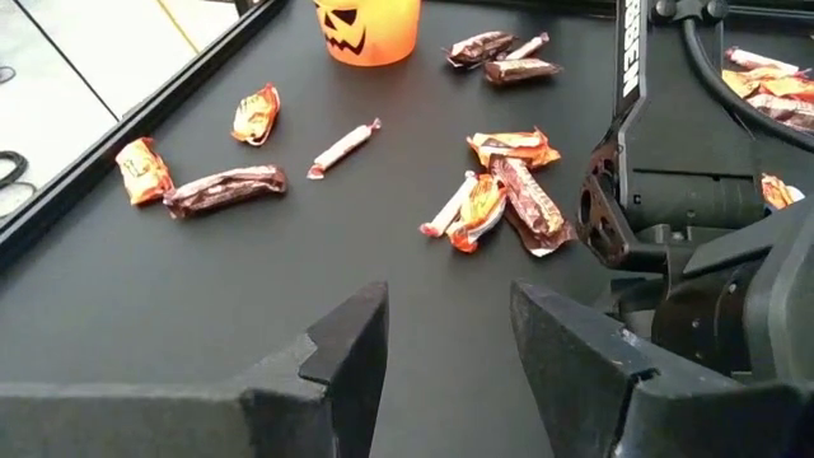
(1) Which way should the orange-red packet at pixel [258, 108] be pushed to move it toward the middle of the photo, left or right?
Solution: right
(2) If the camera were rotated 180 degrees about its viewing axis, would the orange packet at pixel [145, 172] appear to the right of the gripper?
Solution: yes
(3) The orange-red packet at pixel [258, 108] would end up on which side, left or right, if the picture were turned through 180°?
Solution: right
